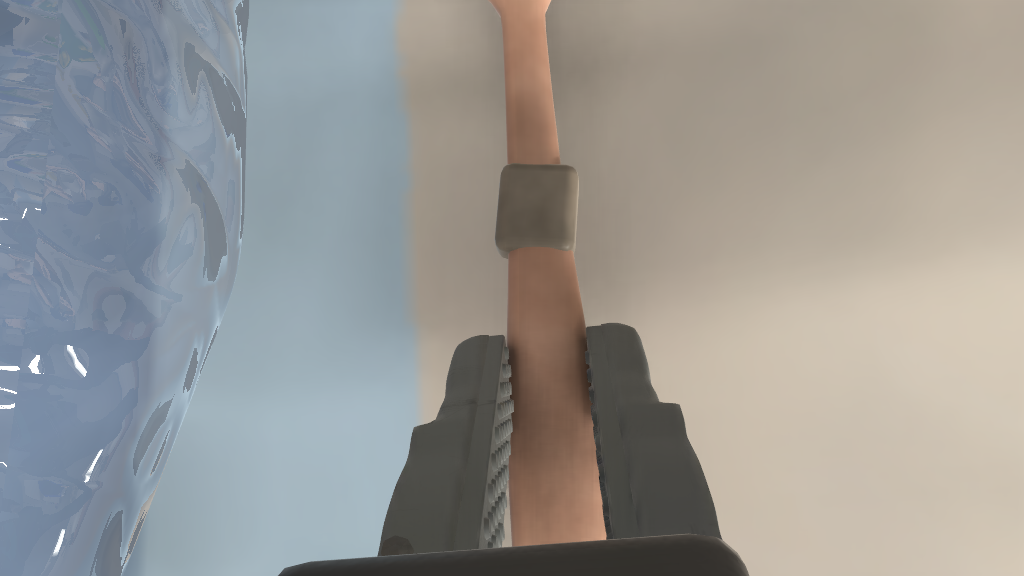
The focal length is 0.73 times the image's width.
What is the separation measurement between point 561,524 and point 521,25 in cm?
11.9

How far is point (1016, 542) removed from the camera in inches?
7.54

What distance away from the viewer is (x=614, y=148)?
0.760 feet

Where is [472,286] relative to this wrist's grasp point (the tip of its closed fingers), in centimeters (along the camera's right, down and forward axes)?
(-2.0, -1.7, 5.8)

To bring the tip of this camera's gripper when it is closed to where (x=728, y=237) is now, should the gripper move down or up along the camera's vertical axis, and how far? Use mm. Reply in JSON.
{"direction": "up", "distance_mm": 32}

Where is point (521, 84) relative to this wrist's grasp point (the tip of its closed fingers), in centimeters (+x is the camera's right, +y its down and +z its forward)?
(-0.6, -6.6, 1.5)

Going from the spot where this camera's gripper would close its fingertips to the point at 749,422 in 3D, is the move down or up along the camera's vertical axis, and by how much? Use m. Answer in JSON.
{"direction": "down", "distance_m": 0.020}

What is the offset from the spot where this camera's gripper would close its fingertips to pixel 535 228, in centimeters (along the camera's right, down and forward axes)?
(-0.3, -3.0, 0.3)

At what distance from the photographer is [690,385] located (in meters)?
0.211

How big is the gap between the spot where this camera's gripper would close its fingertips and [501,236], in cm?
3.1

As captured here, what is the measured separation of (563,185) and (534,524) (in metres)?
0.075

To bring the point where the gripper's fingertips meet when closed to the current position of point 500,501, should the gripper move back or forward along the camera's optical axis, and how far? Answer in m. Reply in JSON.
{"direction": "back", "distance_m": 0.043}

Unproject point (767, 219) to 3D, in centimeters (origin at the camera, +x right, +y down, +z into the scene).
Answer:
(7.5, -2.0, 22.0)

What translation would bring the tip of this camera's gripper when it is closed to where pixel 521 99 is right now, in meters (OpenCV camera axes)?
(-0.006, -0.062, 0.014)

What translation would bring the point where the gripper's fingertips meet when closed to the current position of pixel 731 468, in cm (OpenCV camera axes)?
(5.1, 3.2, 3.7)

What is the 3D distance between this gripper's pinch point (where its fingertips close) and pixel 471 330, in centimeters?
5.9

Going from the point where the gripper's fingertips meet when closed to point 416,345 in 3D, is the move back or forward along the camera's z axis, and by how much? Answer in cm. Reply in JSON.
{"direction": "forward", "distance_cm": 5.6}

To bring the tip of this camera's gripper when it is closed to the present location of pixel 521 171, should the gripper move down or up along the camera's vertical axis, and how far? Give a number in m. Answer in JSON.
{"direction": "up", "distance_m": 0.044}

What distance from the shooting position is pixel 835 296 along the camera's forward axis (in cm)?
21.3
